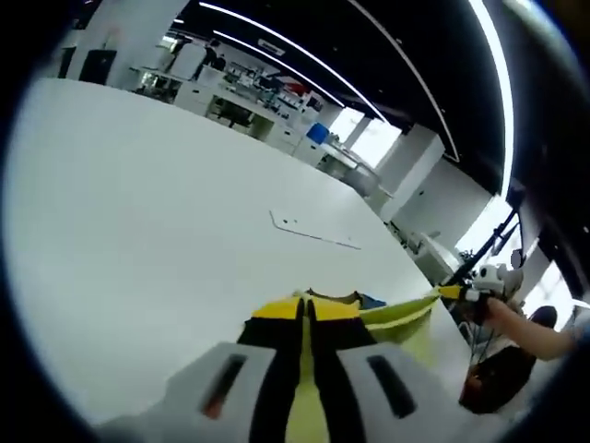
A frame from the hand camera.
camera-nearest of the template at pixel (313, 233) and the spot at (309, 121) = The template at pixel (313, 233)
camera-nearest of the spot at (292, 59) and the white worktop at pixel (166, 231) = The white worktop at pixel (166, 231)
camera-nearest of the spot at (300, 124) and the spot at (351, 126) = The spot at (300, 124)
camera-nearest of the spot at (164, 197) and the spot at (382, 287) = The spot at (164, 197)
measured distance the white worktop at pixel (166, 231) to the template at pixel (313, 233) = 0.33 meters
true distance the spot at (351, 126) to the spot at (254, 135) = 5.03 meters
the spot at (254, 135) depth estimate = 2.54 meters
